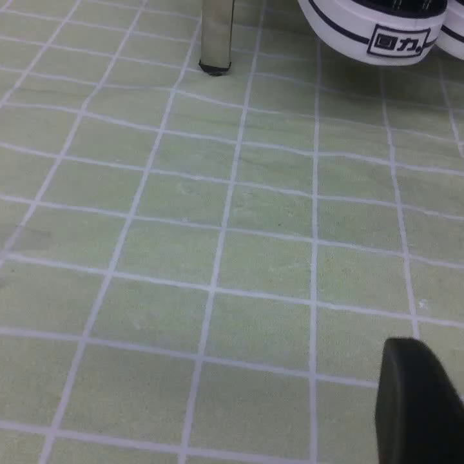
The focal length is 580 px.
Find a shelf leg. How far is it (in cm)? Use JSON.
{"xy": [216, 32], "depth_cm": 38.8}
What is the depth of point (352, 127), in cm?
38.2
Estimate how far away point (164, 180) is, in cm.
32.3
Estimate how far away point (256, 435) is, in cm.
22.4
